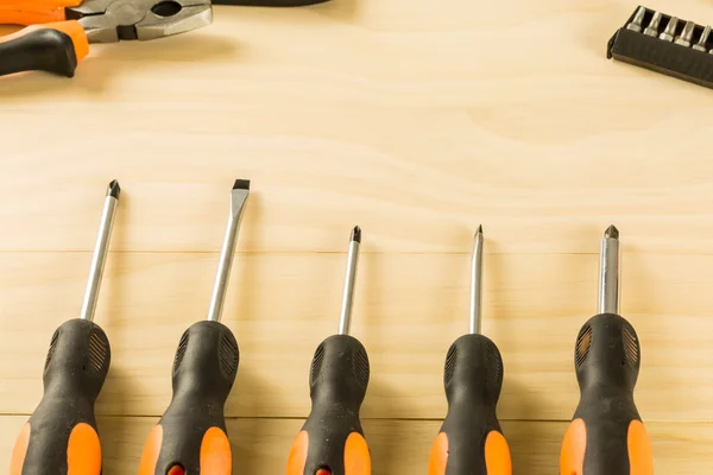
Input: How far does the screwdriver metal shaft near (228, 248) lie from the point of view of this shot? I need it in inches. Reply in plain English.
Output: The camera is separated from the screwdriver metal shaft near (228, 248) by 26.3 inches.
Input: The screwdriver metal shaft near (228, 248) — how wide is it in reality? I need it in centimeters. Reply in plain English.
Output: To grasp the screwdriver metal shaft near (228, 248), the gripper must open about 0.6 centimeters.
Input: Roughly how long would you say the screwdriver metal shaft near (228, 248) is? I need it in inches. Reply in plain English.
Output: Tip to tip, the screwdriver metal shaft near (228, 248) measures about 3.0 inches.
